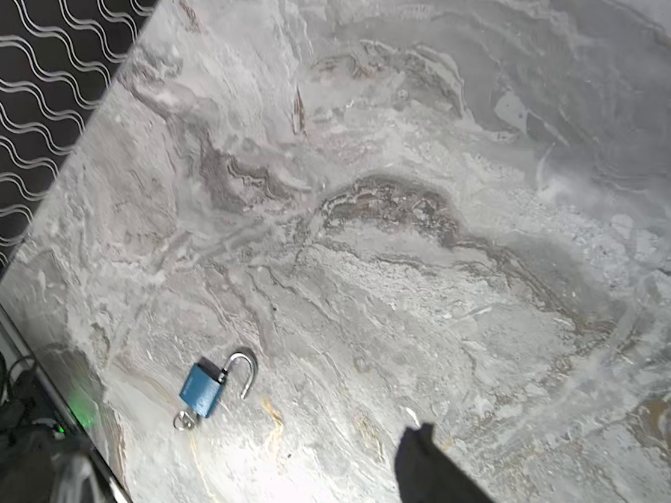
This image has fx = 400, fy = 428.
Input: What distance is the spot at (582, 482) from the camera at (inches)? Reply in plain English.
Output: Measured from the camera, the spot at (582, 482) is 12.9 inches away.
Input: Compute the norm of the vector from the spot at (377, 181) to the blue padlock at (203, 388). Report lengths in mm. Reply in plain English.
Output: The Euclidean distance from the spot at (377, 181) to the blue padlock at (203, 388) measures 247 millimetres.
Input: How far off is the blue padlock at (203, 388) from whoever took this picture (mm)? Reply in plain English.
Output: From the lens, the blue padlock at (203, 388) is about 380 millimetres away.
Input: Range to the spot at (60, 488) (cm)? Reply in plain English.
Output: Seen from the camera, the spot at (60, 488) lies at a depth of 11.0 centimetres.
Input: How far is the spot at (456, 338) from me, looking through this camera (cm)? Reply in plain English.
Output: The distance between the lens and the spot at (456, 338) is 35.8 centimetres.
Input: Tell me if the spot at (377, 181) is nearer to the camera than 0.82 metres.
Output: Yes
